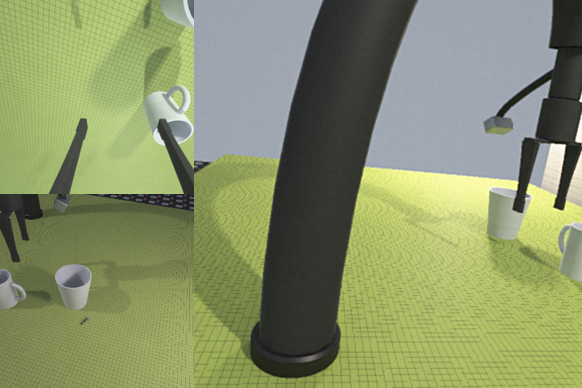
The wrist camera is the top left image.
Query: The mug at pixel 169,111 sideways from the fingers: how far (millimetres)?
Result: right: 81 millimetres
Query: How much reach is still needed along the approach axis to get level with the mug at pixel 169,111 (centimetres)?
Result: 4.1 centimetres
